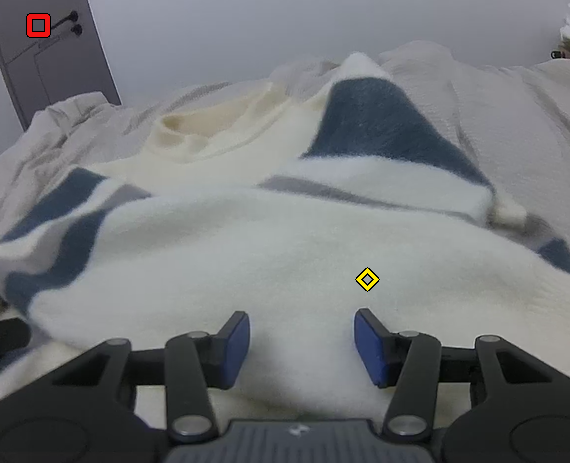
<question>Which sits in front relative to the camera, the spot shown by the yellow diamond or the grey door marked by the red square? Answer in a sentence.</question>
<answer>The spot shown by the yellow diamond sits closer.</answer>
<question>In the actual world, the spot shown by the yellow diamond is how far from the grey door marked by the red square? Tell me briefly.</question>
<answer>Roughly 75.4 inches in a straight line.</answer>
